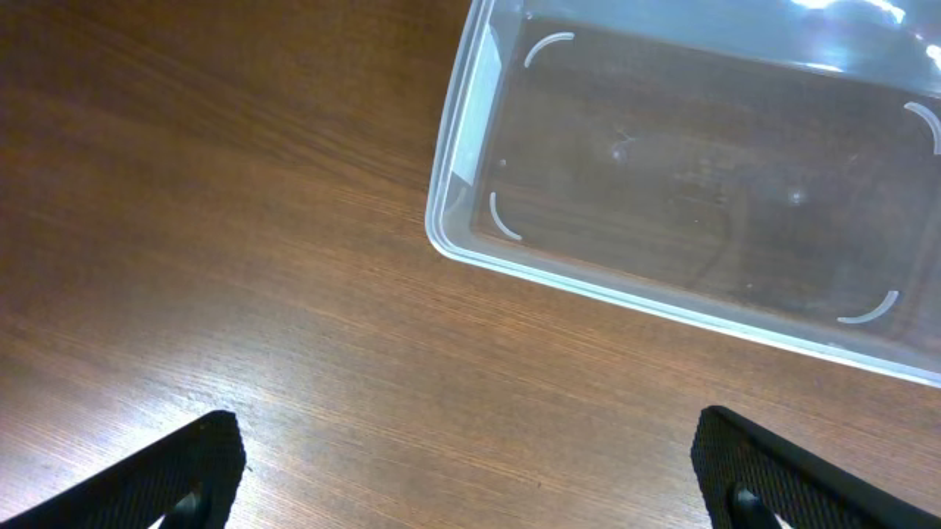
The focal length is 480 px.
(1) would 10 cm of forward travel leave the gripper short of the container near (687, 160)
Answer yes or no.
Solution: Yes.
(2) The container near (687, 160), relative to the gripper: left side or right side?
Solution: Right.
